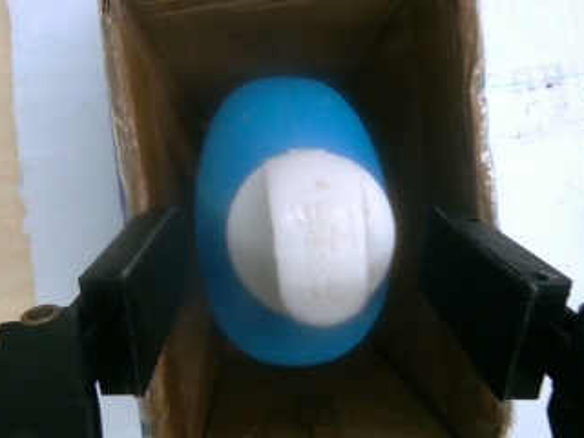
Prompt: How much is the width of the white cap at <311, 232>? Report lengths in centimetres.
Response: 3

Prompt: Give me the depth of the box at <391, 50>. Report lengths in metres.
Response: 0.15

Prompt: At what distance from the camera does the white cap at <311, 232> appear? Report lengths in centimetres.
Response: 7

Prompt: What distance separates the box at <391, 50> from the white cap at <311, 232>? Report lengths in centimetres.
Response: 11

